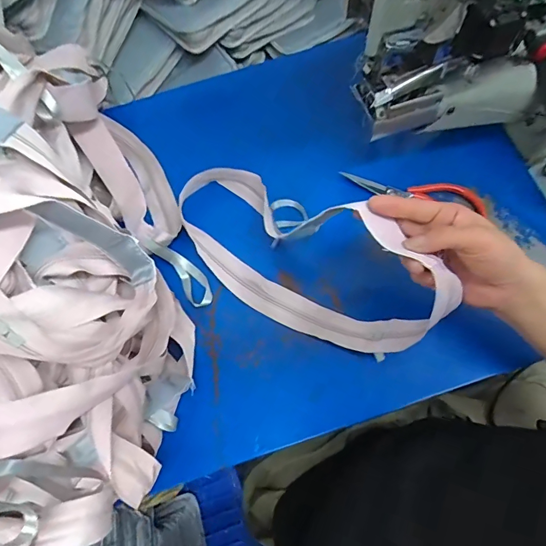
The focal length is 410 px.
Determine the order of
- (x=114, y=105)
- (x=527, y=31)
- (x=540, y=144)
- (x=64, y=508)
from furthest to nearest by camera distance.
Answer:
(x=114, y=105) → (x=540, y=144) → (x=527, y=31) → (x=64, y=508)

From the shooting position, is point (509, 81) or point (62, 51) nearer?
point (509, 81)

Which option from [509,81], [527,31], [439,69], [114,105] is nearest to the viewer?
[527,31]

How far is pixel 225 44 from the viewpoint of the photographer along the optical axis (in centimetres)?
78.6

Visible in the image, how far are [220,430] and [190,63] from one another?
26.93 inches

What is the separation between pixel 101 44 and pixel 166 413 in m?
0.607

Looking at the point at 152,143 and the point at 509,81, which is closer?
the point at 509,81

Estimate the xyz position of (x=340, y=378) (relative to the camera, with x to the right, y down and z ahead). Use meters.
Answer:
(0.081, 0.126, 0.481)

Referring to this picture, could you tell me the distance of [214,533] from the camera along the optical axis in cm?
79.4

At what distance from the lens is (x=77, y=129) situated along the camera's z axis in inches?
19.20

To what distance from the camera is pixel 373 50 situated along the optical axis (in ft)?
1.233

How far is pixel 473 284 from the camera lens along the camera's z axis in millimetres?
391

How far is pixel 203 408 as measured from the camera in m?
0.468

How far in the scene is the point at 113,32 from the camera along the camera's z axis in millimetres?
709

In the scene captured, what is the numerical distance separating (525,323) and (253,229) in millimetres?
353

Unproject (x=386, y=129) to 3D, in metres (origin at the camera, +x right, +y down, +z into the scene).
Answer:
(0.133, -0.167, 0.476)

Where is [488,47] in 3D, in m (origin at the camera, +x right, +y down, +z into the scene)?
(0.218, -0.228, 0.413)

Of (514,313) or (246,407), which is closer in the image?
(514,313)

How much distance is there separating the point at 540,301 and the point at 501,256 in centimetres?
6.3

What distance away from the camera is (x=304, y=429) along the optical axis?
1.531 ft

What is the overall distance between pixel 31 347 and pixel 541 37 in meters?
0.536

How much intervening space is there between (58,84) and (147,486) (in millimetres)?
410

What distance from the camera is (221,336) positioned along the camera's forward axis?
0.503m
